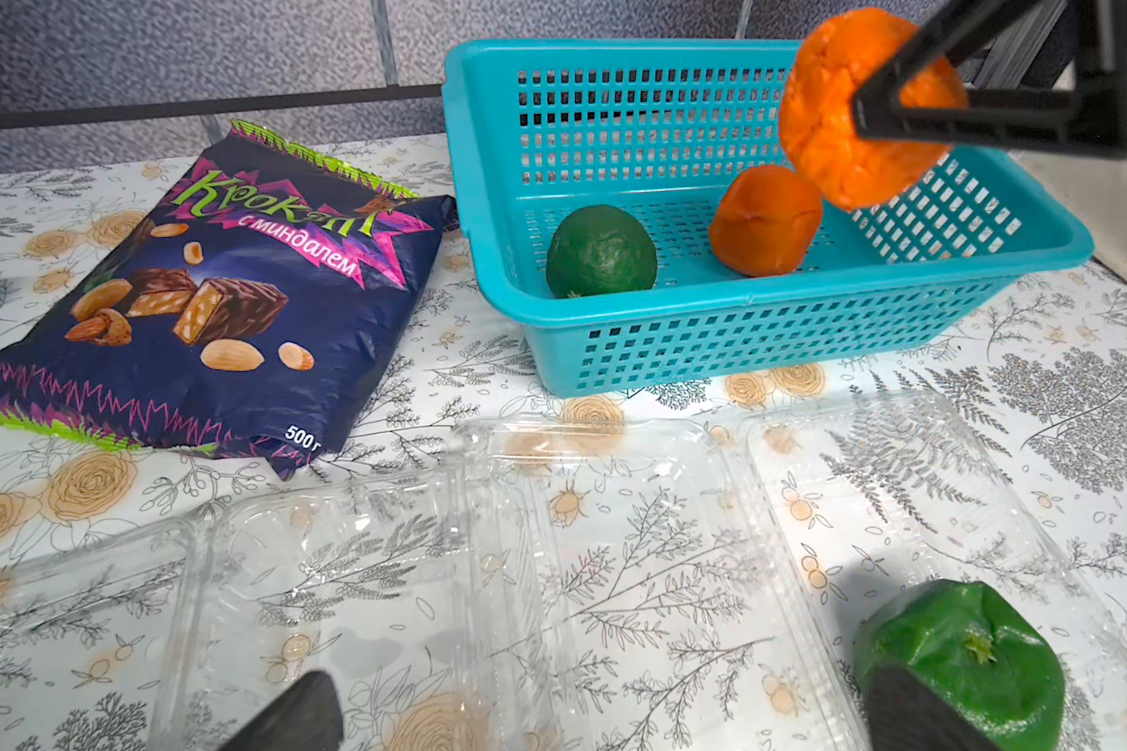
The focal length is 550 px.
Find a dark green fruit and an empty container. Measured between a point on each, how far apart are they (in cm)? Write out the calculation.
Dark green fruit: at (601, 250), depth ~ 31.4 cm
Empty container: at (349, 565), depth ~ 26.4 cm
Gap in the image plane ~ 19.7 cm
Depth gap = 31.4 - 26.4 = 5.0 cm
Total distance = sqrt(gap in the image plane**2 + depth gap**2) = sqrt(19.7**2 + 5.0**2) = 20.3 cm
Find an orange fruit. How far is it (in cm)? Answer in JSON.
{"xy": [820, 68], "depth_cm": 19.5}
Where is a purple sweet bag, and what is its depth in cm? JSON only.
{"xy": [217, 295], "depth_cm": 27.8}
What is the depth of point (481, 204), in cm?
27.0
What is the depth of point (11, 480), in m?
0.27
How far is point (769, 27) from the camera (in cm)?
57.3
